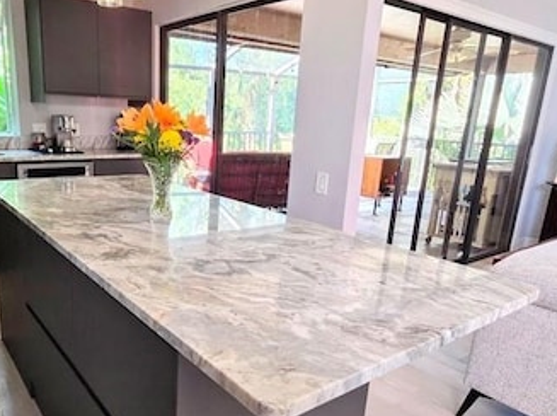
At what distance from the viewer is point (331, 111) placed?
8.85 feet

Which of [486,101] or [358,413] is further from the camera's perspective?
[486,101]

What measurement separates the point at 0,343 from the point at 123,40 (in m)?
2.87

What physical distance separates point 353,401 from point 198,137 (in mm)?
1025

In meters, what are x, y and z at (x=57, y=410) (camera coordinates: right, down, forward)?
(-0.86, 0.78, 1.54)

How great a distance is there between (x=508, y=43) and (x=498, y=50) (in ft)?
0.42

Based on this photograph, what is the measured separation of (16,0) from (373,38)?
10.0 ft

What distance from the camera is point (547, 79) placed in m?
4.72

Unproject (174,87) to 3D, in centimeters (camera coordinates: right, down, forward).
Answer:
(-104, -116, 421)

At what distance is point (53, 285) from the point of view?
1.48 metres

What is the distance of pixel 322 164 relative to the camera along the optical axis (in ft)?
9.13

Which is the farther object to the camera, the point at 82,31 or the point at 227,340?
the point at 82,31

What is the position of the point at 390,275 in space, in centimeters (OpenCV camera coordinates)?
(28, 18, 122)

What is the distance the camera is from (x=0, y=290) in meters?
2.12

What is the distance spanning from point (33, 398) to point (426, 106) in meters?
3.22

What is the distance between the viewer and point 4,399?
1786mm

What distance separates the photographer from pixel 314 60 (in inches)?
109

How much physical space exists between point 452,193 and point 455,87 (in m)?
0.94

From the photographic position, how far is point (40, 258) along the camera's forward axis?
62.1 inches

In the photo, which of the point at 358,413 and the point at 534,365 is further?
the point at 534,365

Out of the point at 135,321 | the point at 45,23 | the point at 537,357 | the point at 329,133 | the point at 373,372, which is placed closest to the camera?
the point at 373,372

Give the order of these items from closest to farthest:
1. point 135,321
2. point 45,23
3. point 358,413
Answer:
point 135,321, point 358,413, point 45,23

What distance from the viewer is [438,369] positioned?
2.56 metres
